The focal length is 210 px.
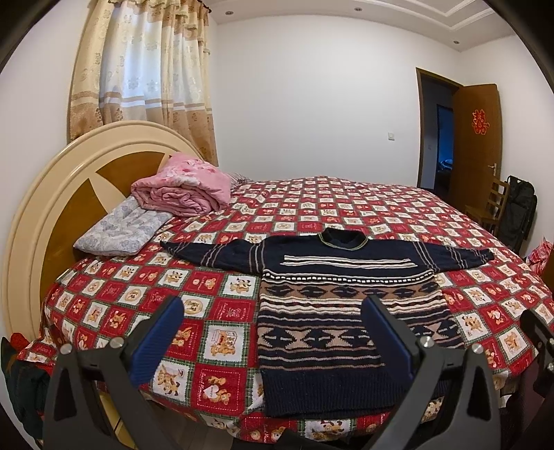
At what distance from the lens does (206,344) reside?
0.349 metres

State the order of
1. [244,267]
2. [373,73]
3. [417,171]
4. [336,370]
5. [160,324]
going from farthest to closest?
[417,171] → [373,73] → [244,267] → [336,370] → [160,324]

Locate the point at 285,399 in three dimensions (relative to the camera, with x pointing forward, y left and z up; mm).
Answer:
(246, -22, -244)

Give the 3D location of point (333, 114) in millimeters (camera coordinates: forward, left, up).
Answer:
(1990, -695, 1346)

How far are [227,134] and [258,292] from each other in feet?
6.952

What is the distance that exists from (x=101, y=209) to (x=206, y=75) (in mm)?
1566

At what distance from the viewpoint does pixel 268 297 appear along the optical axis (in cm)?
43.7

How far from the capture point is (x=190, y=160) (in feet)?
3.878

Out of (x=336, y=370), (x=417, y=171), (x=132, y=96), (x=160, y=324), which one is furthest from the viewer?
(x=417, y=171)

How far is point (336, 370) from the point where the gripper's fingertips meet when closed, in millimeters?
258

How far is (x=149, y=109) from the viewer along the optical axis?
3.286 ft

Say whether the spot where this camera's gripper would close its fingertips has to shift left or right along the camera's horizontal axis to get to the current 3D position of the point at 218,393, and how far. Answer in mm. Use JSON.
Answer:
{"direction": "left", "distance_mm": 85}

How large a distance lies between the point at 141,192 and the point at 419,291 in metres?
1.180

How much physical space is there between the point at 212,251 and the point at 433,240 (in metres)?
0.798

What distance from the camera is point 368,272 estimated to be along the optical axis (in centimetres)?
51.0

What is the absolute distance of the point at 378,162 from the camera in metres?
2.158

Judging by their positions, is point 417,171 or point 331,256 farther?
point 417,171

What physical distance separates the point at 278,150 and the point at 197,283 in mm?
2010

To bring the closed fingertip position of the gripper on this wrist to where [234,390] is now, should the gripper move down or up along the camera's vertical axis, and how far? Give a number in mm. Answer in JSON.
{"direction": "down", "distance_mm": 217}

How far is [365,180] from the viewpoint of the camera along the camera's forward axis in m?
2.252

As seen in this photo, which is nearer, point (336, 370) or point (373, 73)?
point (336, 370)

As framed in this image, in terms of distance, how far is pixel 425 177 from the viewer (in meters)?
3.413

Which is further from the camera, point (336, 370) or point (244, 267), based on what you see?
point (244, 267)

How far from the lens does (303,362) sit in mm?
299

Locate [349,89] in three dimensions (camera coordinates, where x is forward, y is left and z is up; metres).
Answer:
(1.841, -0.885, 1.643)

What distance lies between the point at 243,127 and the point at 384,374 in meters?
2.374

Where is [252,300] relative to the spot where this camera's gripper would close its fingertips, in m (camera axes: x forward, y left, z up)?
(0.323, 0.041, -0.107)
